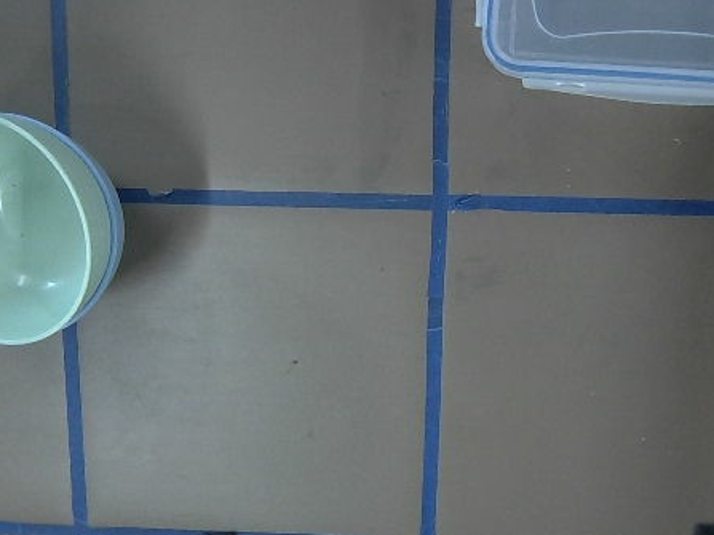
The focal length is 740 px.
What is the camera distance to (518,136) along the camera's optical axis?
46.0 centimetres

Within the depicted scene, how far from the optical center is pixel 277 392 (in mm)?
501

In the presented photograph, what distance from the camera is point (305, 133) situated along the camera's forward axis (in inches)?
18.64

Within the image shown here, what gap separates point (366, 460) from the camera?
50.2 cm

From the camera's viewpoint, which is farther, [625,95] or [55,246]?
[55,246]

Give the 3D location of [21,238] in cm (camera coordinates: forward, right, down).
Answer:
(49.8, -21.8, -1.9)

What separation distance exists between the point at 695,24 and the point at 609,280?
162 mm

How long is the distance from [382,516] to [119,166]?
0.958 ft

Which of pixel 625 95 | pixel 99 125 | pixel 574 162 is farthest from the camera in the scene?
pixel 99 125

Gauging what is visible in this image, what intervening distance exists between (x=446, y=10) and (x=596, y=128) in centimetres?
11.8

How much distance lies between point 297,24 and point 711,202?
0.28 meters

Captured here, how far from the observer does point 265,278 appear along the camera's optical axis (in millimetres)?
491

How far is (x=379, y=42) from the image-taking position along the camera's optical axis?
460 mm

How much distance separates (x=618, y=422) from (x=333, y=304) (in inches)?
8.05

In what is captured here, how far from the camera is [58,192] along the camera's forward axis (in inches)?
18.96

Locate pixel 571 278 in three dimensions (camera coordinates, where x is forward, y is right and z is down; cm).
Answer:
(46.9, 13.7, 0.7)

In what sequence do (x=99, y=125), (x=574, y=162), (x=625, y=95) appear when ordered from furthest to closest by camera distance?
(x=99, y=125) > (x=574, y=162) > (x=625, y=95)

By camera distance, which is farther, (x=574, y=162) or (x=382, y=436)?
(x=382, y=436)

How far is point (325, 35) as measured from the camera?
463mm

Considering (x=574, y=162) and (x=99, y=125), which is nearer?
(x=574, y=162)

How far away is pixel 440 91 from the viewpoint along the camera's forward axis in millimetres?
461

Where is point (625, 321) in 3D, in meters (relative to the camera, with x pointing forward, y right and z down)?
(0.469, 0.173, 0.035)

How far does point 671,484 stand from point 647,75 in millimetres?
273
